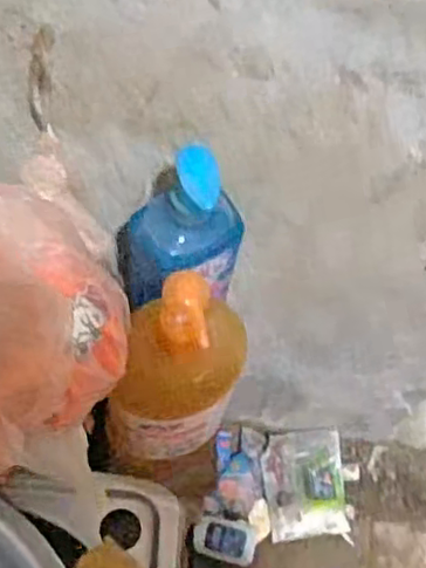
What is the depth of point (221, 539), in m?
1.218
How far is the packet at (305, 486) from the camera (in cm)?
126.2
